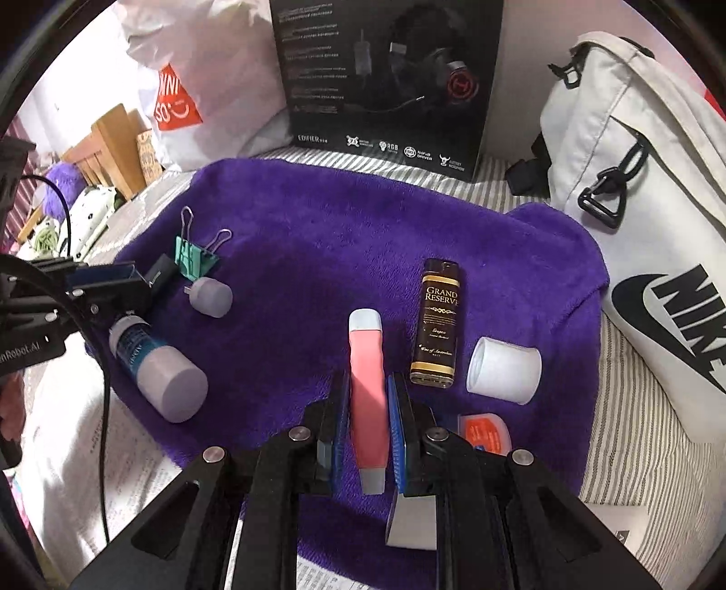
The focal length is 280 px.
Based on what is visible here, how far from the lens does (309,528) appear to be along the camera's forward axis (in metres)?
0.102

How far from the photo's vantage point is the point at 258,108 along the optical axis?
23.3 centimetres

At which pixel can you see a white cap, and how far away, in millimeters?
(504,370), 115 millimeters

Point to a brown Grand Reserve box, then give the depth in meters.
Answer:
[438, 325], 0.148 meters

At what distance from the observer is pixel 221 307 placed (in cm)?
15.9

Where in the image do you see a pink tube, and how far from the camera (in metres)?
(368, 386), 0.115 metres

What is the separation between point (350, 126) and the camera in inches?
9.51

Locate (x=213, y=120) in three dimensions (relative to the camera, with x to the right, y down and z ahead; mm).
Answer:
(-165, -199, 213)

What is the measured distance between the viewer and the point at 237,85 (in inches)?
7.60

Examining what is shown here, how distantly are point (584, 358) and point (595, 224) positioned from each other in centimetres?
8.8

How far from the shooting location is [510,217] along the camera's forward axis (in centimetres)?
16.0

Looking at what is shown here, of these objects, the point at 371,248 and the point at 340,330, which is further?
the point at 371,248

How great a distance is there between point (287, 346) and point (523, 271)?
0.154 metres

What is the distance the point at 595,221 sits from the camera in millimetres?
130

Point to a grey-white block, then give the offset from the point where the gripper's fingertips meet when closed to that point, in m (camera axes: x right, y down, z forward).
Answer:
(413,522), offset (0.016, 0.048, -0.043)

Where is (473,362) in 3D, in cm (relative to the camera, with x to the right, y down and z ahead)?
(5.4, 2.8, 13.6)

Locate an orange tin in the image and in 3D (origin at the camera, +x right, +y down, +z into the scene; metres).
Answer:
[483,431], at (0.051, 0.055, 0.109)

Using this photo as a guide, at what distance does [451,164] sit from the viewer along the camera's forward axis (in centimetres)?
23.5

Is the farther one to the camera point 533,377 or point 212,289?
point 212,289

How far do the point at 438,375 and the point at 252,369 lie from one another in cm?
10.3

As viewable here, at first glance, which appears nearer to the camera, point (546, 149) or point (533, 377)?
point (533, 377)

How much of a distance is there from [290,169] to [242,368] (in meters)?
0.157

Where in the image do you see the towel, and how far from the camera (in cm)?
(340, 227), 20.0 cm
